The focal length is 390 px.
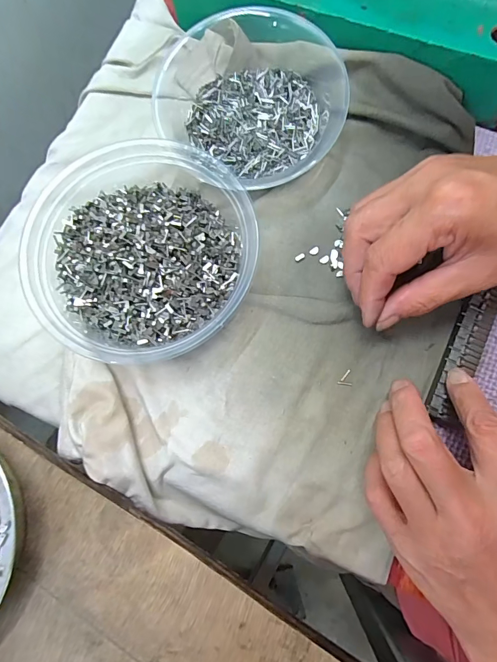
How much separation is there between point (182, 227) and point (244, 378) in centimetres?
10.1

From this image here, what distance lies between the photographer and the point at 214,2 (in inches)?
11.17

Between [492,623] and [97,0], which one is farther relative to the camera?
[97,0]

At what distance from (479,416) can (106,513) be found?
20.3 cm

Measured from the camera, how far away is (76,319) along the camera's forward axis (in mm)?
236

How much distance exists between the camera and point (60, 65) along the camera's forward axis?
18.28 inches

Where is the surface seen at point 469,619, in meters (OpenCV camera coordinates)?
(0.105, 0.137, 0.183)

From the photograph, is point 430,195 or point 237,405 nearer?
point 430,195

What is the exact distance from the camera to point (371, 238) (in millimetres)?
210

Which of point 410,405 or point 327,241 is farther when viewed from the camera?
point 327,241

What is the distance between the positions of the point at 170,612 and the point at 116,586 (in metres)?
0.031

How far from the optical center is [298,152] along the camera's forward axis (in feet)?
0.870

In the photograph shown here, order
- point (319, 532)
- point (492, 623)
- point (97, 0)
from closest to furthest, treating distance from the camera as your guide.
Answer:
point (492, 623) → point (319, 532) → point (97, 0)

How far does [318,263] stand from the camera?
263 mm

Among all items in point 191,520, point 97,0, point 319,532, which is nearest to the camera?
point 319,532

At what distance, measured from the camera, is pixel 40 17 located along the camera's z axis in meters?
0.417

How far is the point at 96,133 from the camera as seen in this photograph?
0.311m

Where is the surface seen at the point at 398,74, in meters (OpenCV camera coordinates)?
(0.101, -0.172, 0.260)

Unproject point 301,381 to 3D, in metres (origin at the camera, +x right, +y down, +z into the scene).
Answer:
(0.034, 0.032, 0.246)

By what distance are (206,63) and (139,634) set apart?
376 millimetres

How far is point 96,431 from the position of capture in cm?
23.1

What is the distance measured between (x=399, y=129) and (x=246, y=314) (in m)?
0.169

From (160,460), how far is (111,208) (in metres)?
0.160
